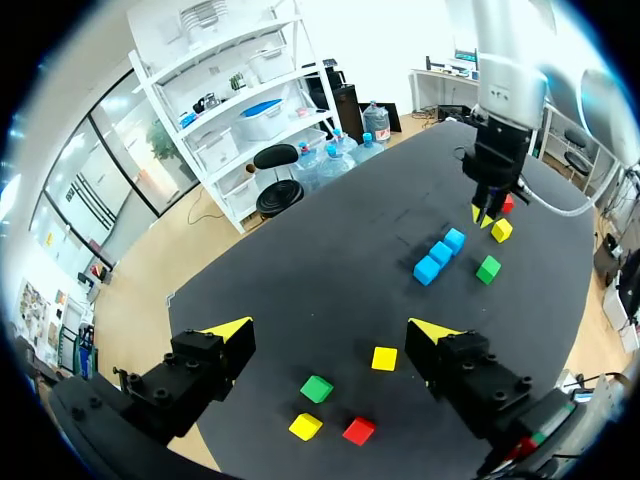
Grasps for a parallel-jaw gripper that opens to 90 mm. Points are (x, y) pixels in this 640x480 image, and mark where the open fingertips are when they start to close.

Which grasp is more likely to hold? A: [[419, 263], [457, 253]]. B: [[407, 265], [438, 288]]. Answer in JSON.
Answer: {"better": "B", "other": "blocked"}

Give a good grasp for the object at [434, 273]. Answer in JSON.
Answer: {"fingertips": [[420, 257], [444, 275]]}

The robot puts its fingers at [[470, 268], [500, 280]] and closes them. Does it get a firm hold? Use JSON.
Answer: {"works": true}

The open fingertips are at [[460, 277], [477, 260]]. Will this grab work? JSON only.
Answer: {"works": false, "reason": "slips"}

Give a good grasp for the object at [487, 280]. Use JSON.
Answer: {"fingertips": [[476, 263], [497, 280]]}

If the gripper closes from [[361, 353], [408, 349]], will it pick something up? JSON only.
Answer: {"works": true}

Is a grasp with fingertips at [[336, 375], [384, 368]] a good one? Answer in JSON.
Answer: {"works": false, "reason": "finger_hits_object"}

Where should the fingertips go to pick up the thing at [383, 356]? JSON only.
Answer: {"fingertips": [[367, 358], [402, 361]]}

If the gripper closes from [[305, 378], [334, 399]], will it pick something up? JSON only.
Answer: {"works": true}

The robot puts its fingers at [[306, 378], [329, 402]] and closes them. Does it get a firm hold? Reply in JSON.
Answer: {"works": true}

